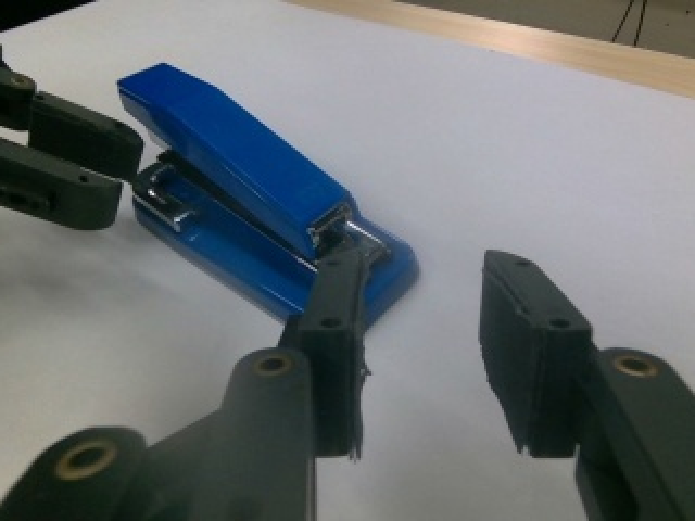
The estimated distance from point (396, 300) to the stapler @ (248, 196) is 6 cm.
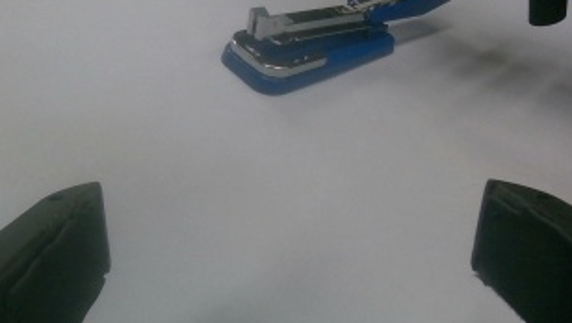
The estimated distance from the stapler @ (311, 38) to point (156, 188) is 15 cm.
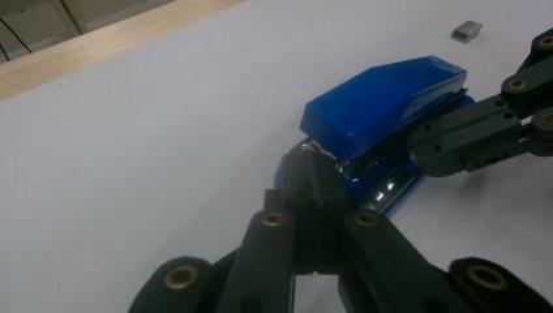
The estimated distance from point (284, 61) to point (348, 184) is 14 cm.
